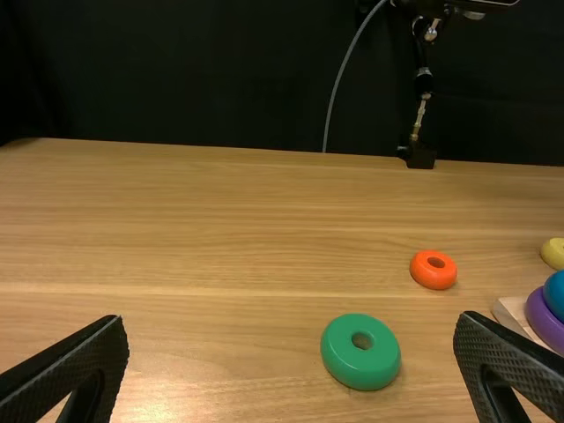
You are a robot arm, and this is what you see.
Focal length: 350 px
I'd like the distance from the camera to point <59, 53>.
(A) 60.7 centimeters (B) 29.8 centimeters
(A)
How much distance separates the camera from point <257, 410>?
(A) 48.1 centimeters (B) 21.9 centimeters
(B)
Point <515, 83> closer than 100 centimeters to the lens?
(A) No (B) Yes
(B)
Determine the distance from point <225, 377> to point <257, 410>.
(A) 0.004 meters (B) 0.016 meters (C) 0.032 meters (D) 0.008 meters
(C)
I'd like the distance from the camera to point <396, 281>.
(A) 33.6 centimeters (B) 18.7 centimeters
(A)
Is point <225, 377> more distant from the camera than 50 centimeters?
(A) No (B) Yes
(A)
